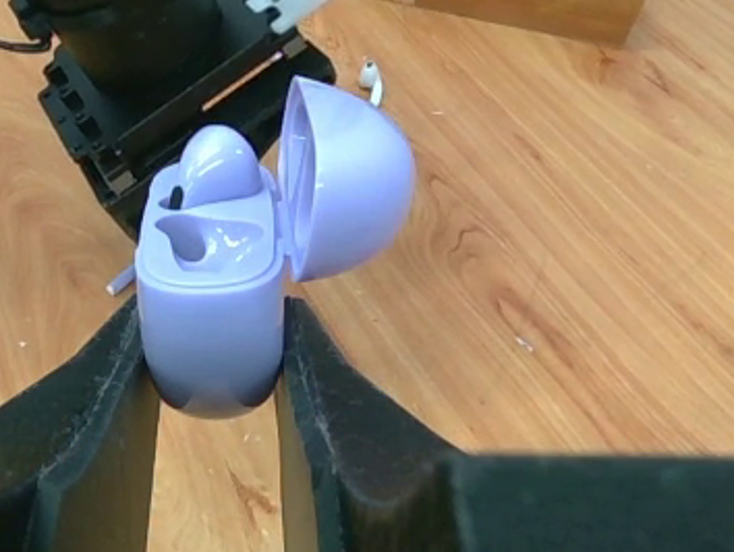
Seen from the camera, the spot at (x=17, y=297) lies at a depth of 14.1 inches.
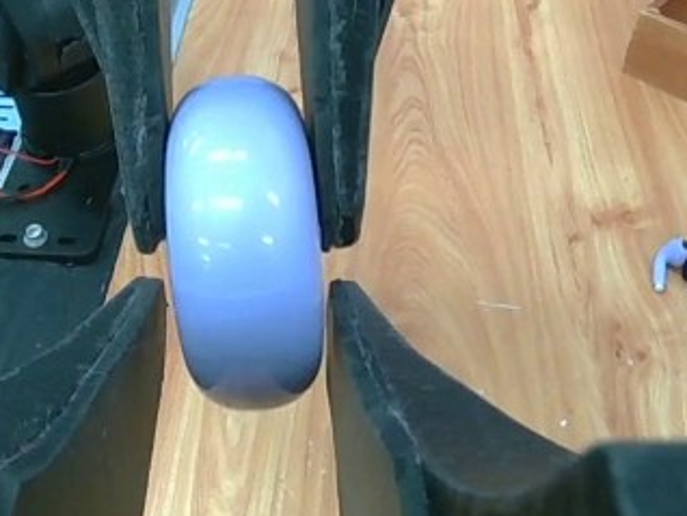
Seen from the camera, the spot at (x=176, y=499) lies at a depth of 15.2 inches.
